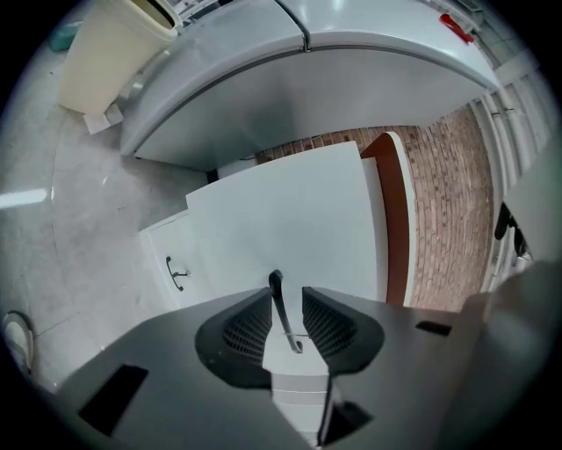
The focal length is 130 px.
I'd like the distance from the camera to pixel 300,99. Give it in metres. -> 0.347 m
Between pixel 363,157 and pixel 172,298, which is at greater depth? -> pixel 172,298
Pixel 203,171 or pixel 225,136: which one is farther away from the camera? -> pixel 203,171
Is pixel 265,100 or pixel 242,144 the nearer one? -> pixel 265,100
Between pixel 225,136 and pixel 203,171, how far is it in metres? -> 0.444 m
